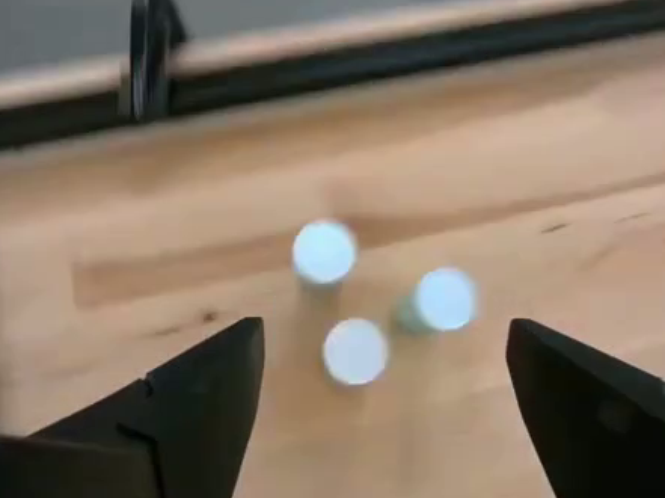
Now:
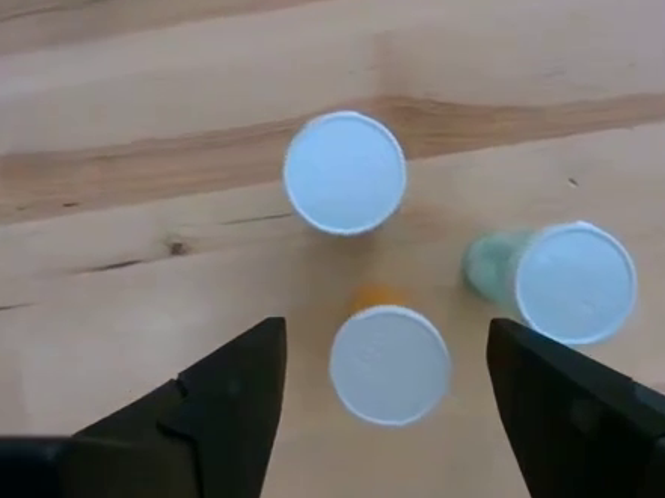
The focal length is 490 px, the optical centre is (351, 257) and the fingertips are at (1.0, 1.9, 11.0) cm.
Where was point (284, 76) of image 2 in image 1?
[278, 205]
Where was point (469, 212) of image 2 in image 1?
[395, 279]
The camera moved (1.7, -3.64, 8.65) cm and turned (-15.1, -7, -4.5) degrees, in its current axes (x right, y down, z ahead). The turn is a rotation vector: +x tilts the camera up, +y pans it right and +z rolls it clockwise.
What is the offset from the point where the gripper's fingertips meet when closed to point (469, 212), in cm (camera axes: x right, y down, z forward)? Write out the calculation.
Match in image 1: (395, 279)
Lens distortion: small
With the camera's turn undone = (395, 279) rotated by (15.1, 7, 4.5) degrees = (462, 153)
Disparity in y = 153 − 212 = -59 px
Pixels from centre = 153 − 257 = -104 px
Depth = (focal length × move down − pixels from centre × move ahead) ÷ disparity = (490 × (-3.64) − (-104) × 8.65) ÷ (-59) = (-1783.6 − (-899.6)) ÷ (-59) = -884 ÷ (-59) = 15.0 cm
Right of the camera = (x − centre x) × depth ÷ focal length = (469 − 351) × 15.0 ÷ 490 = 3.6 cm
Down from the camera = (y − centre y) × depth ÷ focal length = (212 − 257) × 15.0 ÷ 490 = -1.4 cm
Offset = (right, down, depth) − fingertips = (3.6, -1.4, 15.0) − (1.0, 1.9, 11.0) = (2.6, -3.3, 4.0) cm
If I closed now, would that point be between the fingertips? no
